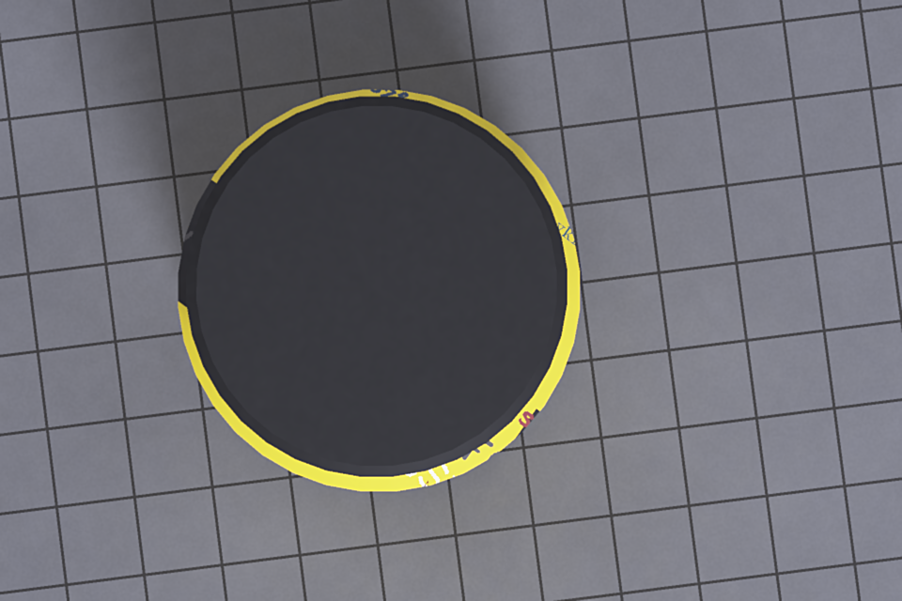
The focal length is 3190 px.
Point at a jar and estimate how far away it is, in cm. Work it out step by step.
Location: (379, 290)
Edge pixels: (178, 290), (579, 290)
Size in pixels = 579 - 178 = 401 px
Actual size ≈ 7.3 cm
Depth = focal length × actual size / size in pixels = 3190 × 7.3 / 401 = 58.1 cm
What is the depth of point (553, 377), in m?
0.579
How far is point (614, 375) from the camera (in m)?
0.681
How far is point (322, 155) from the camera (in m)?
0.562
